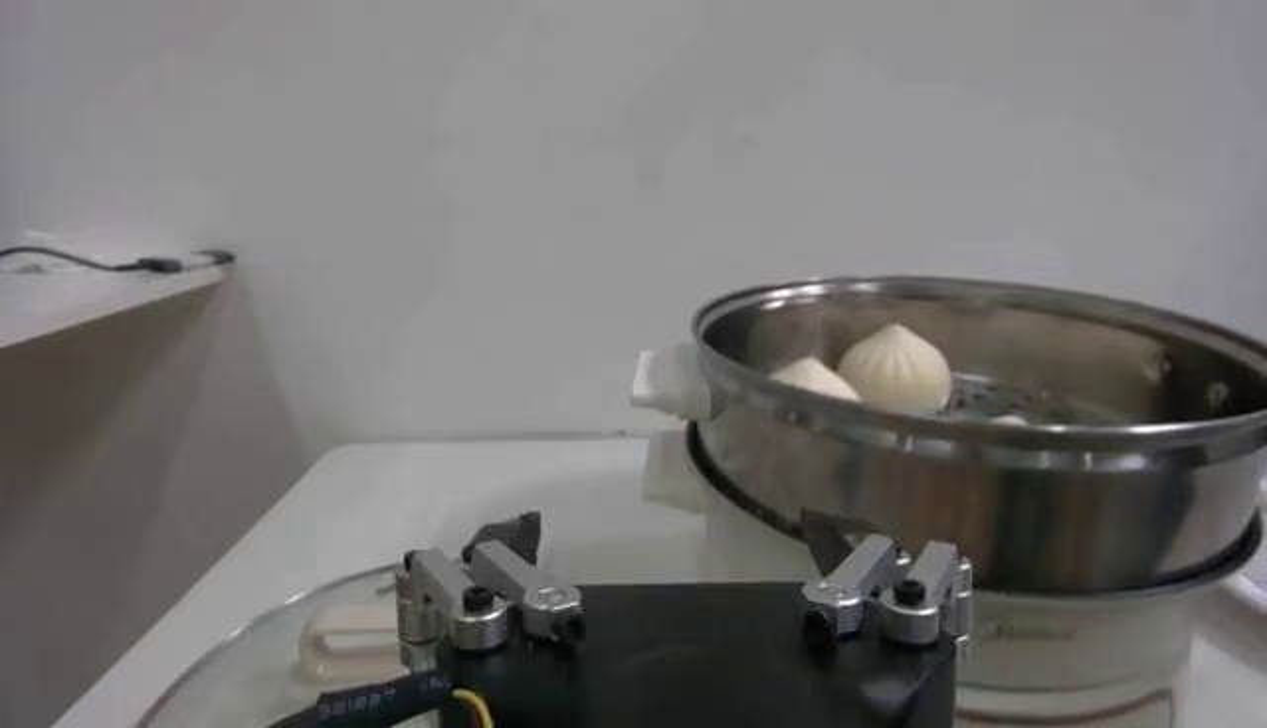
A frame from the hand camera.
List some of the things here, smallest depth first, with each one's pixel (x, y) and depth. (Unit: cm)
metal steamer pot: [1085, 444]; 23.3 cm
white steamed bun: [812, 374]; 37.5 cm
white steamed bun: [891, 368]; 43.1 cm

